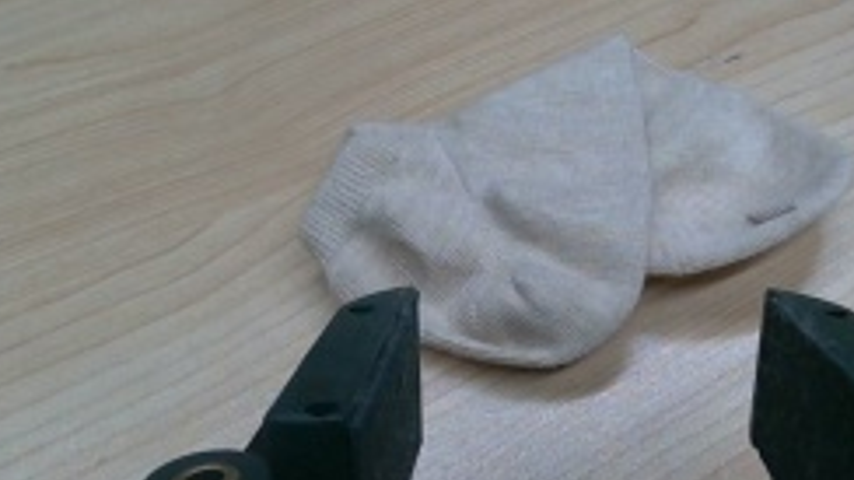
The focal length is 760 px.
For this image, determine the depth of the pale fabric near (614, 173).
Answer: It's roughly 178 millimeters from the lens.
